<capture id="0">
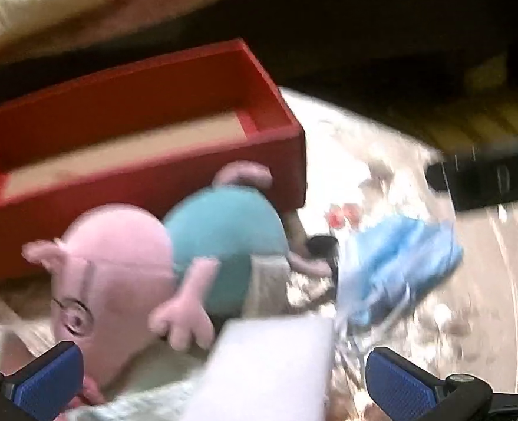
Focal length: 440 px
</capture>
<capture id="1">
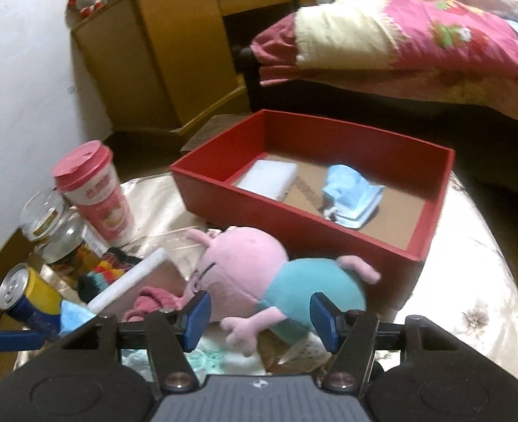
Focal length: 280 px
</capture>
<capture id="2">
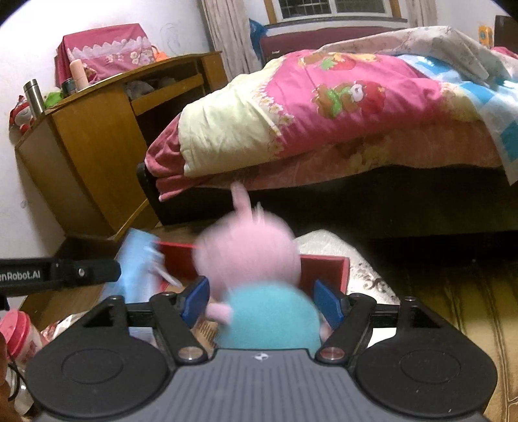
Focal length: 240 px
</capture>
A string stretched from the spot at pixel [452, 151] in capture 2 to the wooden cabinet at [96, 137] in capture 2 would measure 94.7 centimeters.
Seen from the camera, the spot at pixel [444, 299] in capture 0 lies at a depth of 27.7 centimeters.
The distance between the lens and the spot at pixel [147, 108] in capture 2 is 84.1 centimeters.
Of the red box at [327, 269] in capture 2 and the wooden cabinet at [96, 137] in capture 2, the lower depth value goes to the red box.
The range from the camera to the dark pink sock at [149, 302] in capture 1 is 21.0 centimeters.
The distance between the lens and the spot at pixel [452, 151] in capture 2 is 28.8 centimeters.
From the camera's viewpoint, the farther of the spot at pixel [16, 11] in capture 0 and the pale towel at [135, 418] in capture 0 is the spot at pixel [16, 11] in capture 0.
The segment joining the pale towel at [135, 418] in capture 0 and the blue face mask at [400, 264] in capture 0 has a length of 18.5 centimeters.
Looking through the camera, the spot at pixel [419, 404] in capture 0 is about 10.0 centimeters away.
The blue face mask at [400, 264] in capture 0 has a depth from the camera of 27.1 centimeters.
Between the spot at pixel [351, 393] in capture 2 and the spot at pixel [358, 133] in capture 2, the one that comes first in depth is the spot at pixel [351, 393] in capture 2.
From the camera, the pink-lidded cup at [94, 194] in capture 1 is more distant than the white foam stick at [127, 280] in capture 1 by 5.0 centimeters.
